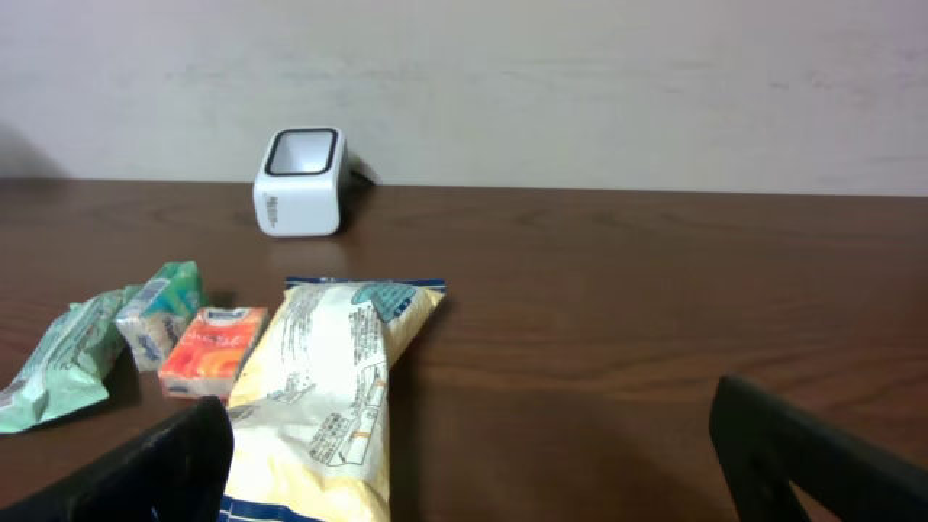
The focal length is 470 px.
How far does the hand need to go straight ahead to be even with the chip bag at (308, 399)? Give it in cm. 13.5 cm
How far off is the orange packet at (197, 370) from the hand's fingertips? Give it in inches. 10.6 in
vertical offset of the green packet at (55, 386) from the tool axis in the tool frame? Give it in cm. down 12.2 cm
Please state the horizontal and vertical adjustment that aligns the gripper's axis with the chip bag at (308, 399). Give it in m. left 0.086 m, then down 0.111 m
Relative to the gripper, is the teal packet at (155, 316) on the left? yep
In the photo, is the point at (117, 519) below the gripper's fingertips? yep
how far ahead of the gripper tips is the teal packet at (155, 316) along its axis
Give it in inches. 8.0 in
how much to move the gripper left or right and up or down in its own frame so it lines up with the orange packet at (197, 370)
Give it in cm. left 17.1 cm, then down 12.0 cm
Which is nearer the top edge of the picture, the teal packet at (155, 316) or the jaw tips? the teal packet at (155, 316)
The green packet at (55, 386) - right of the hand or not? nope
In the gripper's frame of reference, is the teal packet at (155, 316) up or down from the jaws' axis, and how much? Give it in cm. down 9.9 cm
